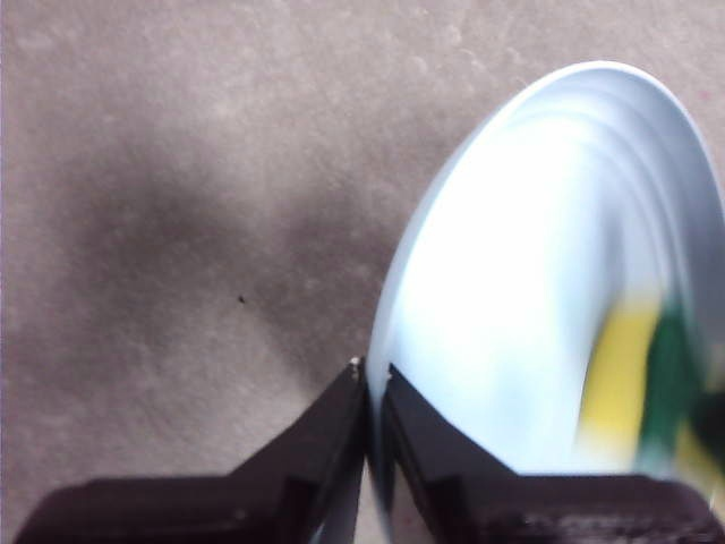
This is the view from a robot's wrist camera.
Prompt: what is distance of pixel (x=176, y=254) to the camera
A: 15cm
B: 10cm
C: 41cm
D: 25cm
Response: D: 25cm

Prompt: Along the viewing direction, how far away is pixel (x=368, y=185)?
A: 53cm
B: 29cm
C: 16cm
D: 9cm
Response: B: 29cm

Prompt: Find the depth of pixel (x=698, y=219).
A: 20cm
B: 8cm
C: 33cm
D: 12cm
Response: A: 20cm

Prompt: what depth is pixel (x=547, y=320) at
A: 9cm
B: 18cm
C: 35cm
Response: B: 18cm

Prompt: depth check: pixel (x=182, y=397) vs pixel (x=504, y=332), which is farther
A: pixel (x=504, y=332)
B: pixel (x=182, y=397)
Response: B: pixel (x=182, y=397)

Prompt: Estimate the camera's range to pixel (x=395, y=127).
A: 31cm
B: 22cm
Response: A: 31cm

